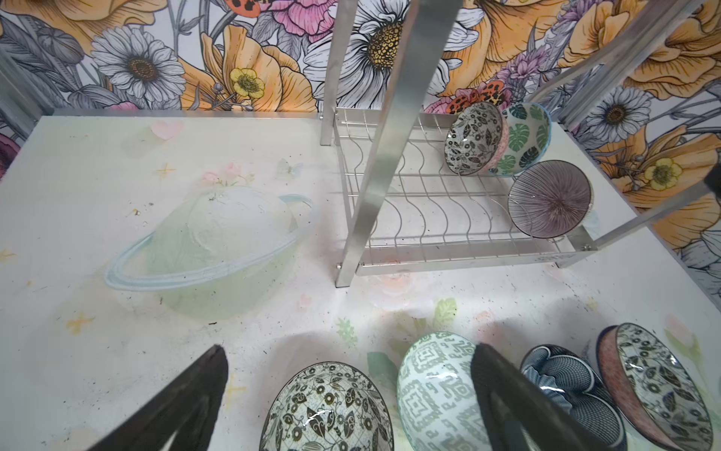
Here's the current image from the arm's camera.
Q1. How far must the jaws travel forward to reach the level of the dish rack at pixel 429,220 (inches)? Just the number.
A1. 12.9

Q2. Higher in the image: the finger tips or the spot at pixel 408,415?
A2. the finger tips

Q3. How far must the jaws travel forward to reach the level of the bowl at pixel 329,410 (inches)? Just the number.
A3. 3.7

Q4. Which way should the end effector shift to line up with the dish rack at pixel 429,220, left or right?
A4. right

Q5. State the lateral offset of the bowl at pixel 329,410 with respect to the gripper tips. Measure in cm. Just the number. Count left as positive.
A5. 2.2

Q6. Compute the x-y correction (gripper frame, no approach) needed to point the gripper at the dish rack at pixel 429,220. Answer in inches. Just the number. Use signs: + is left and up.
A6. [-5.5, -4.4]

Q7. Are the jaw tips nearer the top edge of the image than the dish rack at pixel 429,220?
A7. no

